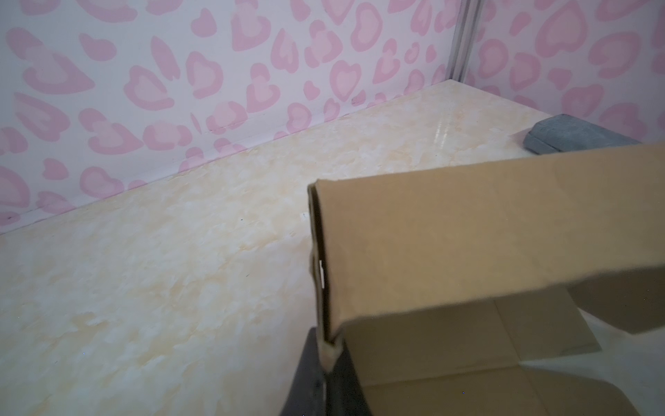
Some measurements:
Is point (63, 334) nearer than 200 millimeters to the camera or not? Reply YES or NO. NO
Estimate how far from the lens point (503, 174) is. 87 millimeters
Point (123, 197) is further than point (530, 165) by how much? 306 millimeters
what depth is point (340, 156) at 398 millimeters
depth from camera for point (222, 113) 431 millimeters
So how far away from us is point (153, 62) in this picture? 355 millimeters
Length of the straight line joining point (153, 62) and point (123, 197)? 211 millimeters
